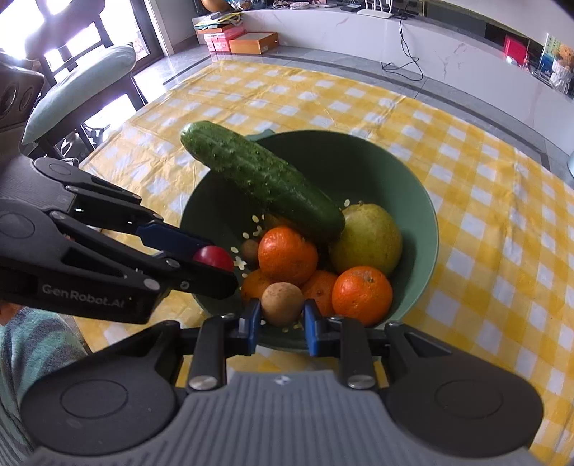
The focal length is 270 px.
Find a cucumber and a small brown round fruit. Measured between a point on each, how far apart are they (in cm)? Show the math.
Cucumber: at (258, 172), depth: about 18.8 cm
Small brown round fruit: at (282, 300), depth: about 13.9 cm
Gap in the image plane: about 8.2 cm
Depth gap = 18.8 - 13.9 = 4.9 cm
Total distance = sqrt(gap in the image plane^2 + depth gap^2) = sqrt(8.2^2 + 4.9^2) = 9.6 cm
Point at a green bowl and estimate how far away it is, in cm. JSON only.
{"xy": [345, 165], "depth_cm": 24.8}
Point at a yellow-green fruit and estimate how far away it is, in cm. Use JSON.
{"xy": [371, 240], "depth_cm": 19.3}
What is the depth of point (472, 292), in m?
0.217
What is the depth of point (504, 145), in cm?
31.4
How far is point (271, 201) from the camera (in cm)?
18.9
